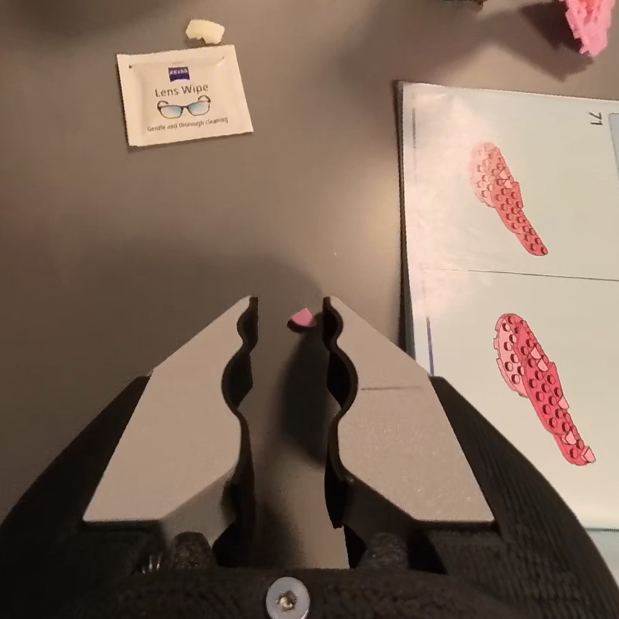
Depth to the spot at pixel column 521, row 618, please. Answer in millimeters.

About 50 millimeters from the camera.

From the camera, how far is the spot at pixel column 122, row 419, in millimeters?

Looks like 80 millimeters.

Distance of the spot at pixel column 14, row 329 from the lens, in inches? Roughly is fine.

6 inches or so.

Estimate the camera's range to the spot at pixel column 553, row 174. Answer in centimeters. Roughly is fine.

19 centimeters from the camera.

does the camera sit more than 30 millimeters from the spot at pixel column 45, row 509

yep

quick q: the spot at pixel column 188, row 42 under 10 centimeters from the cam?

nope

